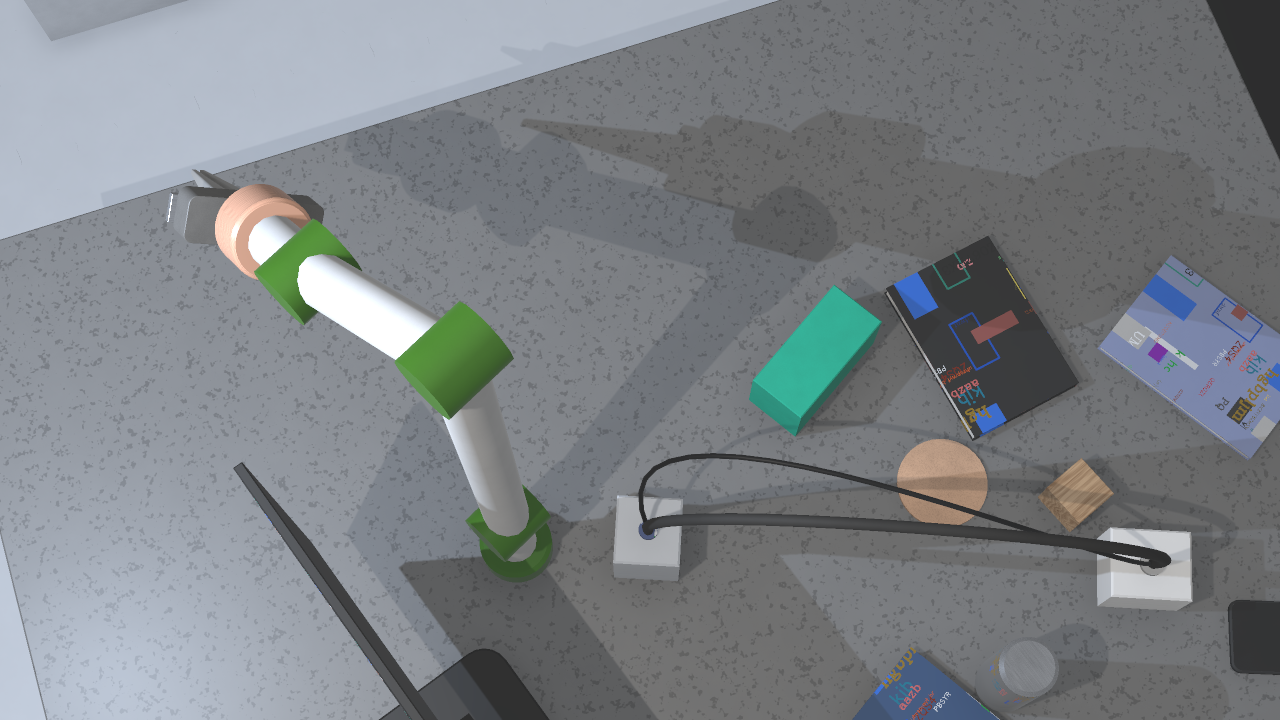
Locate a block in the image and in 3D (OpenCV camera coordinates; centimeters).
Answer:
(814, 360), at (16.6, 0.0, 183.9)

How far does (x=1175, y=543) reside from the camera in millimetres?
1804

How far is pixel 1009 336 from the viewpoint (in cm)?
190.7

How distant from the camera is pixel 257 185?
1458mm

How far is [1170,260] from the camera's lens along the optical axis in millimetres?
1935

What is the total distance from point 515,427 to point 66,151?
1.39 meters

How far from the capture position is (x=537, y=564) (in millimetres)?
1824

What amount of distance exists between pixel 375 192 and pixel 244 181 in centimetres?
13.4

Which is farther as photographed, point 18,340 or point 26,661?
point 26,661

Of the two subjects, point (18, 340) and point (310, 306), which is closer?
point (310, 306)

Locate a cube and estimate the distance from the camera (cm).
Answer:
(1075, 495), 183.2 cm

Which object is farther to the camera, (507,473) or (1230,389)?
(1230,389)

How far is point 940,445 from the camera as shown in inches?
74.32

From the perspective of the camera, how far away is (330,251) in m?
1.37

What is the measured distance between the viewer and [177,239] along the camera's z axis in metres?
1.95

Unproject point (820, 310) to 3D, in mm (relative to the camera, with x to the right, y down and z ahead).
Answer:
(173, -47, 1853)

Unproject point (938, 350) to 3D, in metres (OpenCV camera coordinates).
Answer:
(0.294, -0.009, 1.903)

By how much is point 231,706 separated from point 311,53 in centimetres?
146.6

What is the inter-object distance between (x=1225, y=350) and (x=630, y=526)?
2.036 ft
